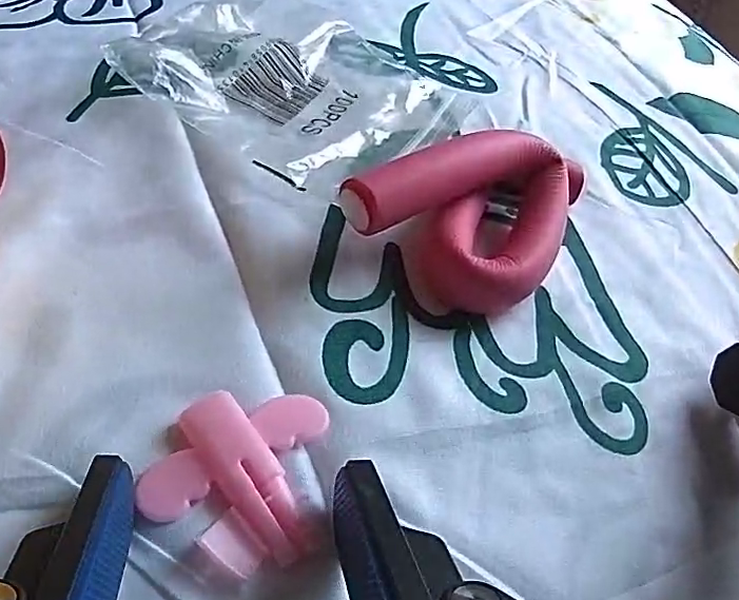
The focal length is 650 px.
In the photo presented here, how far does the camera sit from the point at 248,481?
0.12 m

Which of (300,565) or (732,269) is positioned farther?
(732,269)

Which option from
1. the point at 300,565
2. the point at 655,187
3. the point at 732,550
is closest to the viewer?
the point at 300,565

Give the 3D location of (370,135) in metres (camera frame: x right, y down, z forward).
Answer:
(0.001, -0.053, 0.208)

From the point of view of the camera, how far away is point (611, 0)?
0.39 m

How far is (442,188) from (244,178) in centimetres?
5.8

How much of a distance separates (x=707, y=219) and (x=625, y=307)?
8.1 centimetres

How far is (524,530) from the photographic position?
0.439ft

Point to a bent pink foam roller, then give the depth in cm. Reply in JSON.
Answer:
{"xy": [471, 235], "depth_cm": 17.2}

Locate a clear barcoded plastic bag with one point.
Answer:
[282,88]

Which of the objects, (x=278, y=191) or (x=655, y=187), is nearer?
(x=278, y=191)

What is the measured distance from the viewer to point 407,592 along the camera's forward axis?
8.0 cm

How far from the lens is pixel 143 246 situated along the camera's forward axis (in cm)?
15.9

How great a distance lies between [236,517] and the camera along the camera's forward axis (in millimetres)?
119

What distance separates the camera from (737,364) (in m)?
0.16

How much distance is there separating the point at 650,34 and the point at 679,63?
34mm

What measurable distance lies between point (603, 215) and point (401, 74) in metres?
0.09

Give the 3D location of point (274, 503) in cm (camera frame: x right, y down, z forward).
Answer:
(-1.8, 4.0, 12.2)

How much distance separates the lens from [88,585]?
7.6 centimetres
